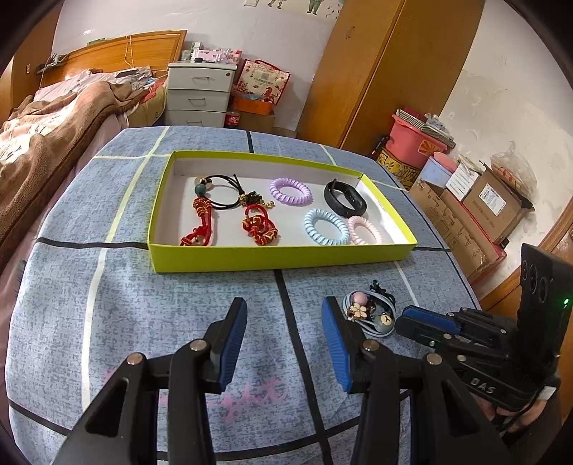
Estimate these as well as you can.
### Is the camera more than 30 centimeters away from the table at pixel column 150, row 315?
No.

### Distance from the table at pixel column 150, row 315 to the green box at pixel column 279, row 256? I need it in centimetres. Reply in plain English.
The real-world distance between the green box at pixel column 279, row 256 and the table at pixel column 150, row 315 is approximately 10.8 centimeters.

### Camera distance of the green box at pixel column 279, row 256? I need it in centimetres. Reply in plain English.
The depth of the green box at pixel column 279, row 256 is 17.2 centimeters.

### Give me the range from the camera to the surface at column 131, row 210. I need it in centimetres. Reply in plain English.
The camera sees the surface at column 131, row 210 at a depth of 18.3 centimeters.

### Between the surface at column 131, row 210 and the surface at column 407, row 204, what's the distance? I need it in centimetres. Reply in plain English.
Taking depth into account, the surface at column 131, row 210 and the surface at column 407, row 204 are 43.9 centimeters apart.

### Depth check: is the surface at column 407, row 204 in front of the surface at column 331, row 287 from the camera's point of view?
No.

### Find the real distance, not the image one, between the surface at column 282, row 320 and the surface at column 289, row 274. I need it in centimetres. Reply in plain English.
A string stretched from the surface at column 282, row 320 to the surface at column 289, row 274 would measure 4.4 centimeters.

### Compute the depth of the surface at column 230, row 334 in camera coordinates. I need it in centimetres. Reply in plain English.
From the viewpoint of this photo, the surface at column 230, row 334 is 8.7 centimeters away.

